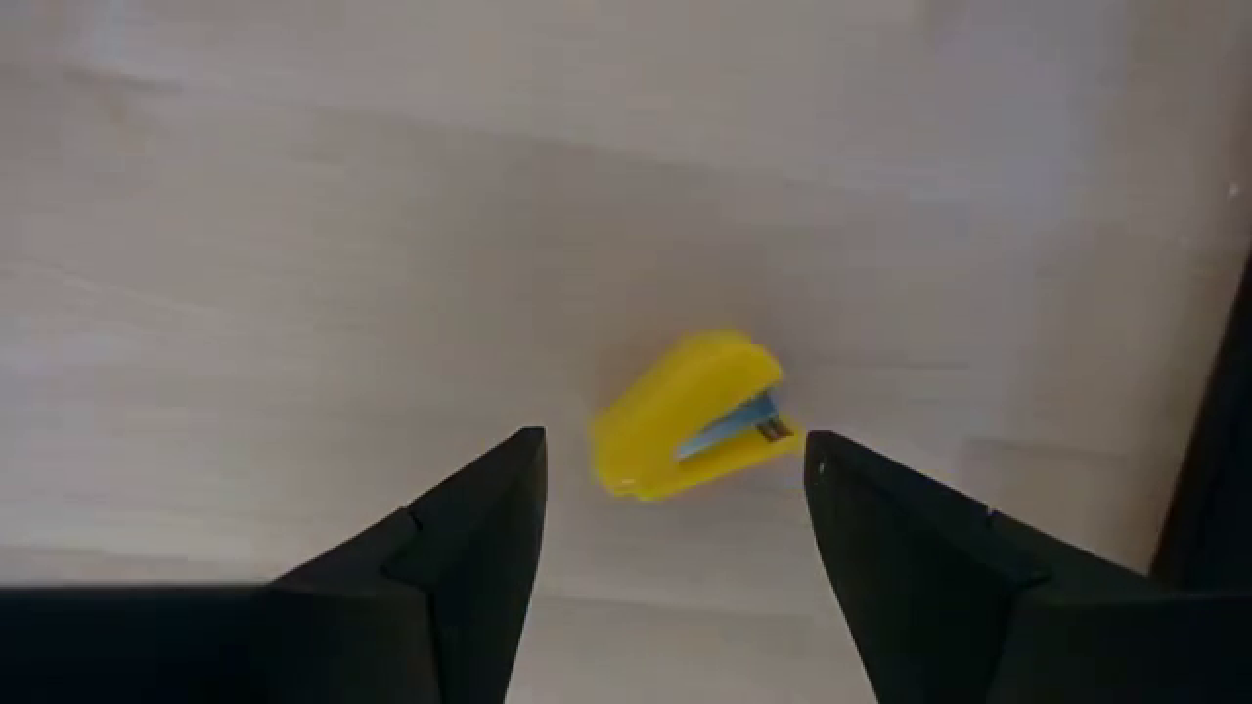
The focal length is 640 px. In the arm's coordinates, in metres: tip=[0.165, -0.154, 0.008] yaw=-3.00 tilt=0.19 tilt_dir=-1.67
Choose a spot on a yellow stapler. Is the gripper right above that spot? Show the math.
Yellow stapler: at (685, 415)
Where the gripper would land: (677, 439)
Error right in the image ≈ 0.002 m
Error up in the image ≈ 0.005 m
Image right, in the arm's axes = (cos(yaw), sin(yaw)) = (cos(-3.00), sin(-3.00)) = (-0.990, -0.141)
Image up, in the arm's axes = (-sin(yaw), cos(yaw)) = (0.141, -0.990)
Move = error right × image right + error up × image up = 0.002 × (-0.990, -0.141) + 0.005 × (0.141, -0.990) = (-0.001, -0.005) m
Goal = tip + move = (0.165, -0.154) + (-0.001, -0.005) = (0.164, -0.159) m
Length of the move = √((-0.001)² + (-0.005)²) = 0.005 m
Lined up (within 0.02 m)? 0.005 < 0.02, so yes
